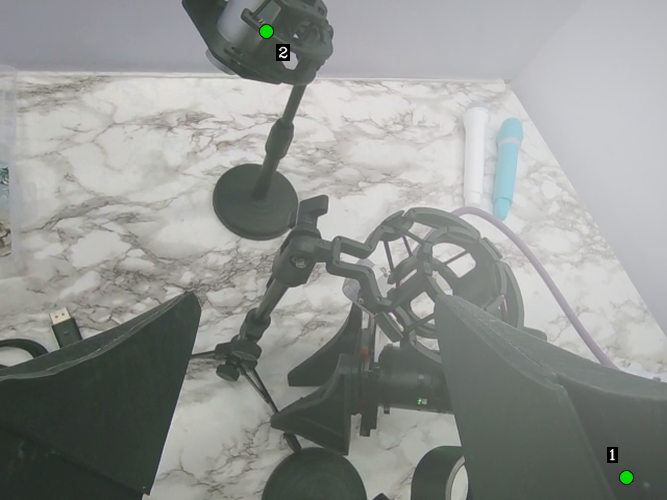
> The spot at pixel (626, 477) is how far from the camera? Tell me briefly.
It's 58 millimetres away.
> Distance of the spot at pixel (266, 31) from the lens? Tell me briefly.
It's about 239 millimetres away.
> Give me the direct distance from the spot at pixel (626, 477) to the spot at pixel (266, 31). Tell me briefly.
I'd say 258 millimetres.
